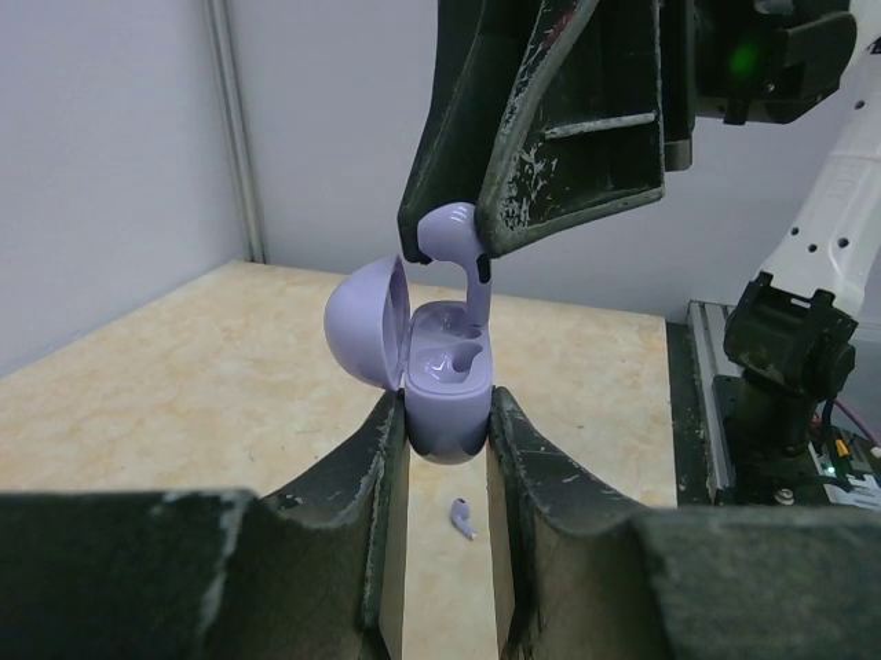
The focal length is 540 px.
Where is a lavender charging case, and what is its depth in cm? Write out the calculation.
Location: (432, 349)
Opposite edges: (351, 273), (486, 427)
Size in pixels = √((486 - 351)² + (427 - 273)²) = 205 px
Actual size ≈ 4.7 cm
Depth = focal length · actual size / size in pixels = 540 · 4.7 / 205 = 12.4 cm
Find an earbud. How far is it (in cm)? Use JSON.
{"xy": [445, 233], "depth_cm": 11.7}
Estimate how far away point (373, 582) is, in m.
0.076
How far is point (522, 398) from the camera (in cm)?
56.2
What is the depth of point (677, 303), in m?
0.776
